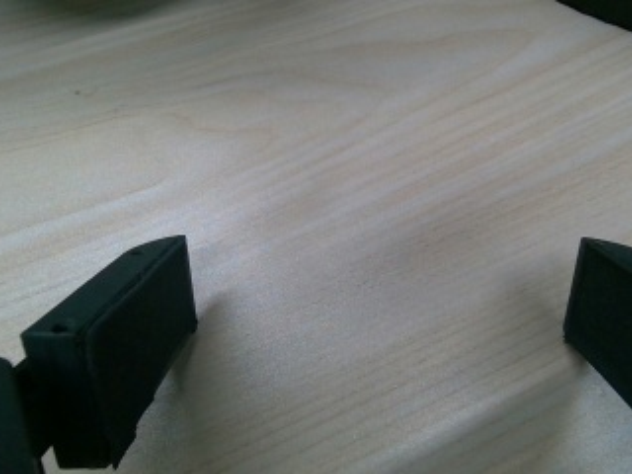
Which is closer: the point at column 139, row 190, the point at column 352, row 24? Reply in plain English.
In this photo, of the point at column 139, row 190 and the point at column 352, row 24, the one closer to the camera is the point at column 139, row 190.
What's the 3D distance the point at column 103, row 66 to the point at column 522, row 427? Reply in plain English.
The direct distance between the point at column 103, row 66 and the point at column 522, row 427 works out to 15.9 cm.
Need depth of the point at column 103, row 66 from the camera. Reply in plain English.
The distance from the camera to the point at column 103, row 66 is 14.4 cm.
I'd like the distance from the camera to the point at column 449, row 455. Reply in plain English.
The distance between the lens and the point at column 449, row 455 is 8.6 cm.
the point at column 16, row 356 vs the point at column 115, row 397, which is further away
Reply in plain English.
Between the point at column 16, row 356 and the point at column 115, row 397, the one lying at greater depth is the point at column 16, row 356.
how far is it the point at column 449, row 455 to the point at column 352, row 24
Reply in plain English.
The distance from the point at column 449, row 455 to the point at column 352, row 24 is 13.4 cm.
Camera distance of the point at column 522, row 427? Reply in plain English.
The point at column 522, row 427 is at a depth of 8.8 cm.
